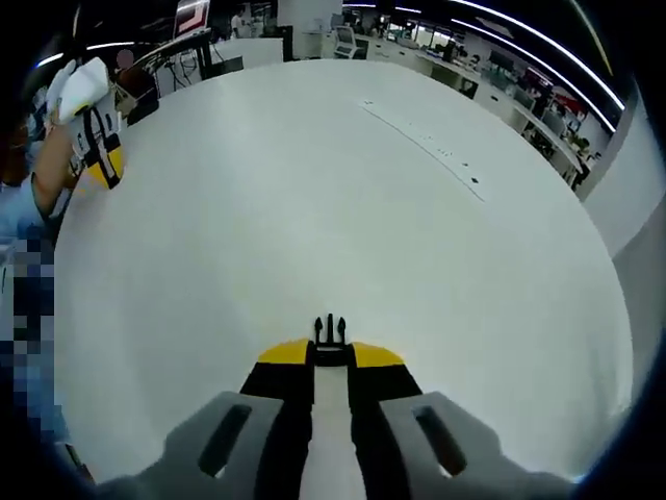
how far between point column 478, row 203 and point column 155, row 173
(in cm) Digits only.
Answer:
38.9
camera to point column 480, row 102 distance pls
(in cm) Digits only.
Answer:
133.8
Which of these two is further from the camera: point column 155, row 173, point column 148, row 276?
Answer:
point column 155, row 173
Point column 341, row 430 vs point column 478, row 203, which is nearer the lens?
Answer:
point column 341, row 430
